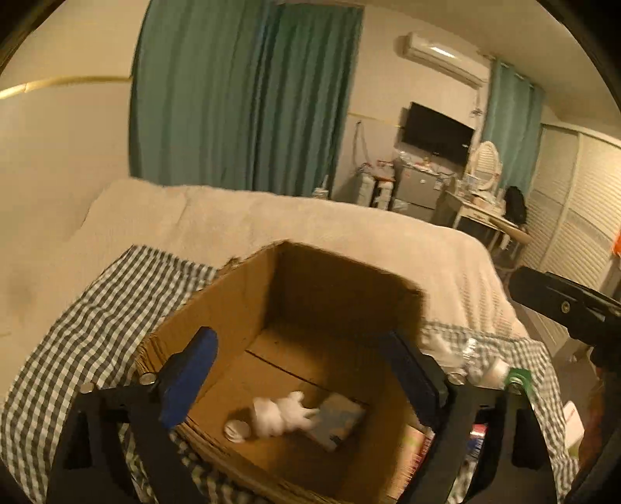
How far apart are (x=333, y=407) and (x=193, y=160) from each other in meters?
1.509

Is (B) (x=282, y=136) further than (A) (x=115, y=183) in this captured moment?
Yes

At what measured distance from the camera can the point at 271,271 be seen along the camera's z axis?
0.355m

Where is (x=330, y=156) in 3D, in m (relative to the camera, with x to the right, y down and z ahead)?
(0.262, -1.039, 2.108)

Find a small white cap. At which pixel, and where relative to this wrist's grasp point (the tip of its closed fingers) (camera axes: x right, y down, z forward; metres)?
[237,430], offset (-0.078, 0.164, 0.096)

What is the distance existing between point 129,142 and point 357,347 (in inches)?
42.35

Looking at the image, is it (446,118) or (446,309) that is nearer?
(446,309)

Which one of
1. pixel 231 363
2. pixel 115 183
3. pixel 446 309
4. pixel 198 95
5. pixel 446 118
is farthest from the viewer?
pixel 446 118

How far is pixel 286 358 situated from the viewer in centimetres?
33.0

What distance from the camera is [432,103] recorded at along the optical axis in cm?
160.7

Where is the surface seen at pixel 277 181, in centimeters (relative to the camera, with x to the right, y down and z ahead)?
(-25.9, -84.6, 232.3)

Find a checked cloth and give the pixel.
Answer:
[97, 310]

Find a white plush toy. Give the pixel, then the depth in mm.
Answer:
(280, 419), 222 mm

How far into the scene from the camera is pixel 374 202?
6.009ft

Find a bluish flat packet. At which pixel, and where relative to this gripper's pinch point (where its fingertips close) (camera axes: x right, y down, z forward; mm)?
(338, 421), offset (42, 149, 104)

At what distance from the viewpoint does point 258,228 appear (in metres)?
0.543

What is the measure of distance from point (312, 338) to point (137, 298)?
1.030 ft

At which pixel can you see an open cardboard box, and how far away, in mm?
(241, 306), 307 mm

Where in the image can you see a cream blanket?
(311, 221)

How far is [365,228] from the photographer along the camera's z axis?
1.895 ft

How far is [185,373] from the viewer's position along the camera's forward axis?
0.075 meters

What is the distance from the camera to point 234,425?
231 mm

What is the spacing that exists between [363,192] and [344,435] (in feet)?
5.961
